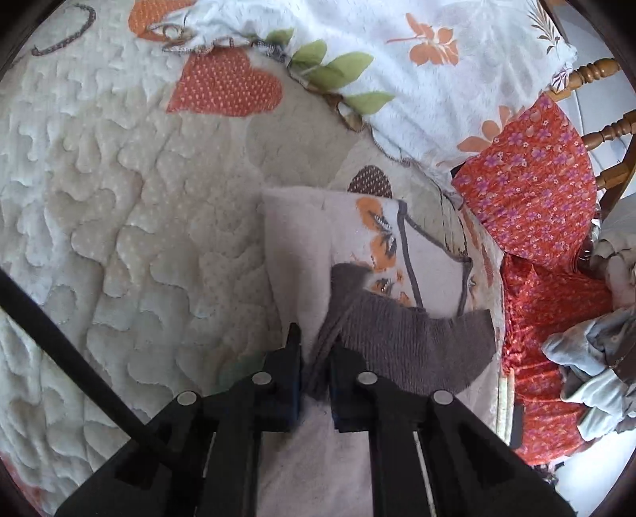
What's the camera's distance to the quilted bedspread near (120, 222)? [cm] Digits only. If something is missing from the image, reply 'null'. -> 8
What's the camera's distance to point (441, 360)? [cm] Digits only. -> 19
